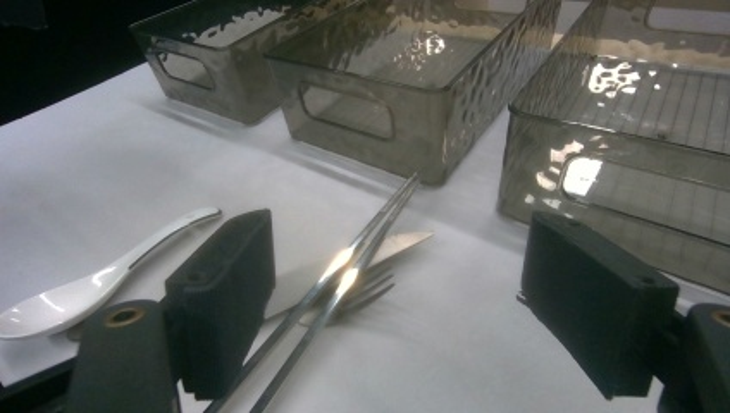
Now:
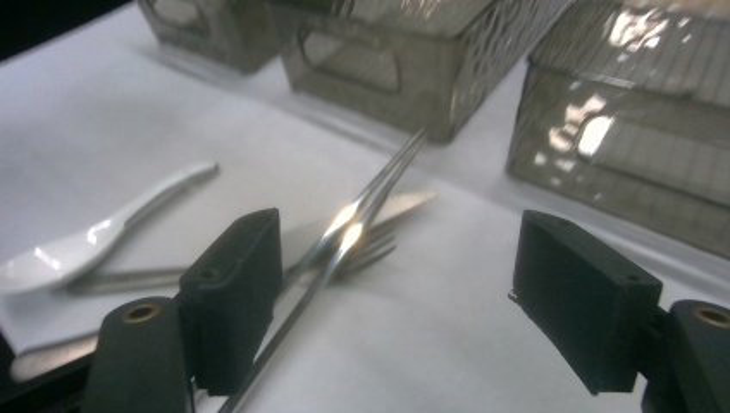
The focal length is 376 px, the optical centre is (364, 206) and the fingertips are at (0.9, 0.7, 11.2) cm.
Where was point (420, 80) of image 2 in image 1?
[413, 127]
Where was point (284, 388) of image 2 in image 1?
out of view
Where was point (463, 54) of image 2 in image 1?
[452, 103]
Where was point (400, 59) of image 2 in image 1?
[393, 109]
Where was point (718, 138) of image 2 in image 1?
[695, 176]
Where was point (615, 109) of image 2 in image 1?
[594, 150]
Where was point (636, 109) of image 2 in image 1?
[614, 150]
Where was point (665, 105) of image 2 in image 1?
[642, 146]
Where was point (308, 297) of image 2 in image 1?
[308, 337]
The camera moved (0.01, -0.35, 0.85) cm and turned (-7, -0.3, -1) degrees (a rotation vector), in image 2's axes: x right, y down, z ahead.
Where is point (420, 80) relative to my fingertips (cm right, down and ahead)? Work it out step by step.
Match in image 1: (413, 127)
Lens distortion: small
Corrected for the turn = (413, 127) rotated by (7, 0.3, 1) degrees = (419, 78)
Disparity in y = 78 - 80 = -2 px, too small to triangulate
Depth ≈ 22.1 cm
Right of the camera = (x - centre x) × depth / focal length = (420 - 364) × 22.1 / 376 = 3.3 cm
Down from the camera = (y - centre y) × depth / focal length = (80 - 206) × 22.1 / 376 = -7.4 cm
From the fingertips = (right, down, depth) - fingertips = (3.3, -7.4, 22.1) - (0.9, 0.7, 11.2) = (2.4, -8.1, 10.9) cm
Between the fingers? no
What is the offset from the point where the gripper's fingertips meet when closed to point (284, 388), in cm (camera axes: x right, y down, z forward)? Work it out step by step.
Match in image 1: out of view, so can't triangulate
Depth ≈ 16.9 cm
Right of the camera = (x - centre x) × depth / focal length = (284 - 364) × 16.9 / 376 = -3.6 cm
Down from the camera = (y - centre y) × depth / focal length = (388 - 206) × 16.9 / 376 = 8.2 cm
From the fingertips = (right, down, depth) - fingertips = (-3.6, 8.2, 16.9) - (0.9, 0.7, 11.2) = (-4.5, 7.5, 5.7) cm
Between the fingers? no
